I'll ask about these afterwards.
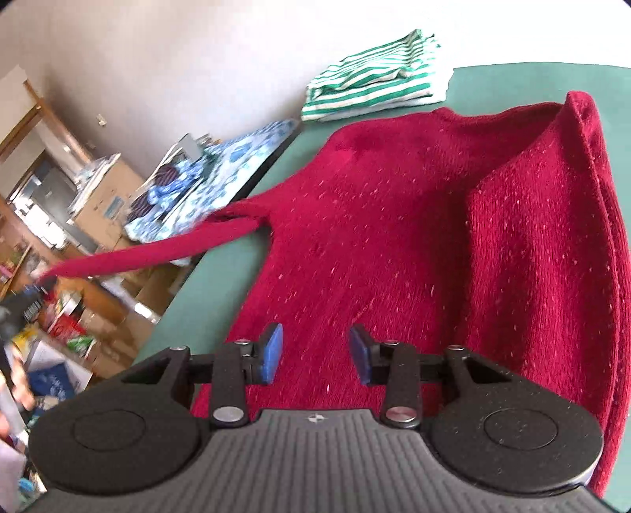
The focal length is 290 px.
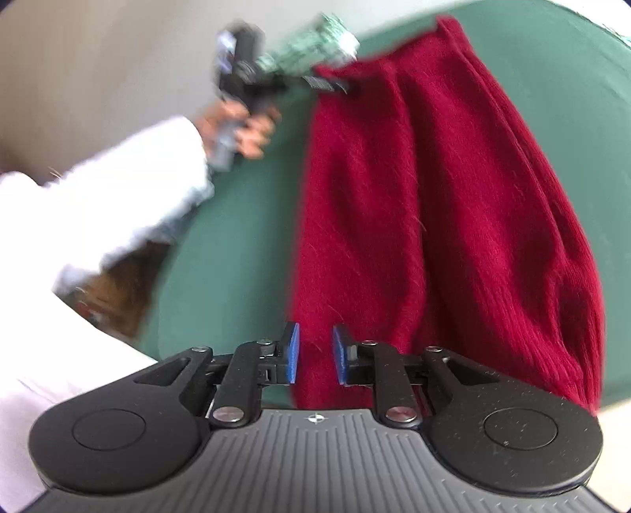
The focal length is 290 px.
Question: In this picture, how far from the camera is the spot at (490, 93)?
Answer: about 22.0 centimetres

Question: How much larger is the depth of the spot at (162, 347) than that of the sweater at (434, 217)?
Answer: about 13.4 centimetres

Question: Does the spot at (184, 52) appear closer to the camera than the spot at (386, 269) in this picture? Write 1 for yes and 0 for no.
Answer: 0

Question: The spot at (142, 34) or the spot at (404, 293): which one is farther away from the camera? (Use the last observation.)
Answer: the spot at (142, 34)

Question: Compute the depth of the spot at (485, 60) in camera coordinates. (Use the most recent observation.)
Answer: about 30.2 centimetres

